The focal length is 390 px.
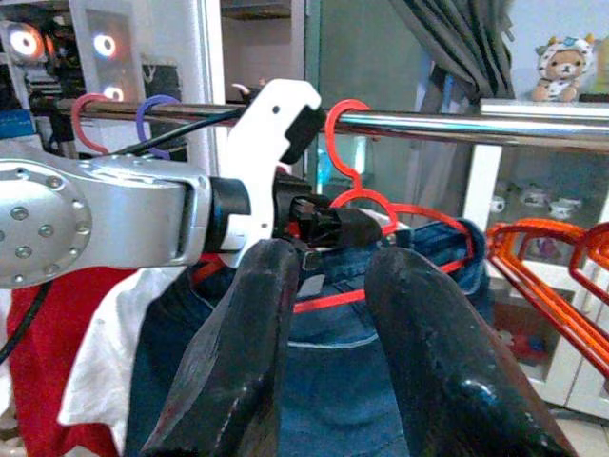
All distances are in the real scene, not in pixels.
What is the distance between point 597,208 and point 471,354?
1031 mm

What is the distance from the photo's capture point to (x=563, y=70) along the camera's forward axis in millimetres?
963

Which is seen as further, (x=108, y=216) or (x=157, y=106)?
(x=157, y=106)

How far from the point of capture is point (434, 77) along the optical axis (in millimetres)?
1184

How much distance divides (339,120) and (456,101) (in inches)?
40.11

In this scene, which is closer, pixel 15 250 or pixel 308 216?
pixel 15 250

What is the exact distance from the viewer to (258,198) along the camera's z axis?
9.14 inches

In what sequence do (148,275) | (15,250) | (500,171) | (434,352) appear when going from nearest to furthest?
1. (434,352)
2. (15,250)
3. (148,275)
4. (500,171)

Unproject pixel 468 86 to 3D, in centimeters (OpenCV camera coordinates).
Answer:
(48.5, -40.2, 111.4)

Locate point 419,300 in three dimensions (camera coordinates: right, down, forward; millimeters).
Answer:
(22, 14, 71)

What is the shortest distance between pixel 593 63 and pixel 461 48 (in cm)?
32.2

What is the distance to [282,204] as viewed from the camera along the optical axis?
24.4 centimetres

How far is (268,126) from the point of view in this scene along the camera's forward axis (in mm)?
238

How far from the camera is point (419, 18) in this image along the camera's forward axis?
1089mm

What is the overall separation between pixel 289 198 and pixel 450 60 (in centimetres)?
106.3

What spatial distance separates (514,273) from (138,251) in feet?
0.996

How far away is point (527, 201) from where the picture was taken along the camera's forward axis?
985mm

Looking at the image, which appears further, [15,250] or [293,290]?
[15,250]

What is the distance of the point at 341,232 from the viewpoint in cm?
27.1

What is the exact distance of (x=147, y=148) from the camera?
11.22 inches

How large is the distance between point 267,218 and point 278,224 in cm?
1.2

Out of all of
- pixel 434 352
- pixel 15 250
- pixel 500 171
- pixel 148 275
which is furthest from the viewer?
pixel 500 171

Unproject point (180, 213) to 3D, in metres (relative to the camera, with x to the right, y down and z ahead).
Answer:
(-0.067, -0.005, 0.206)
